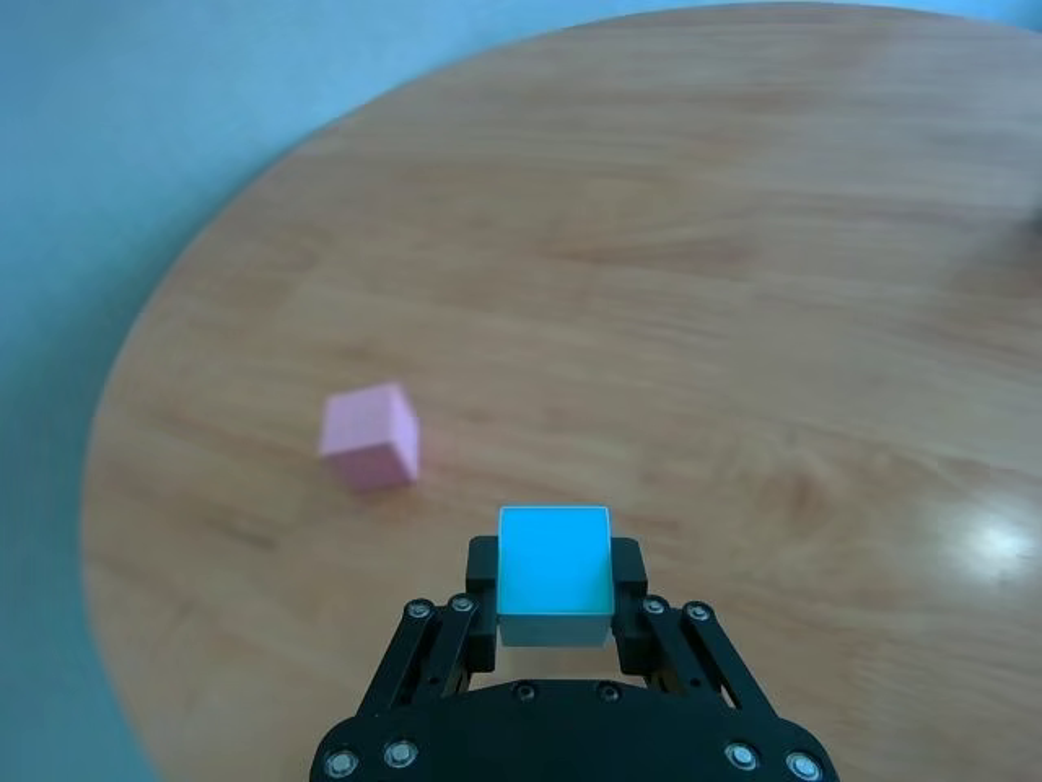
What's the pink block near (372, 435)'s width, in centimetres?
Best guess: 4.2 centimetres.

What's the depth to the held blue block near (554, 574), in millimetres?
163 millimetres, roughly.

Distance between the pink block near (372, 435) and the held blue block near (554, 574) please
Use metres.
I get 0.111 metres.

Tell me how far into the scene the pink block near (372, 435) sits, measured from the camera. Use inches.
It's about 9.8 inches away.

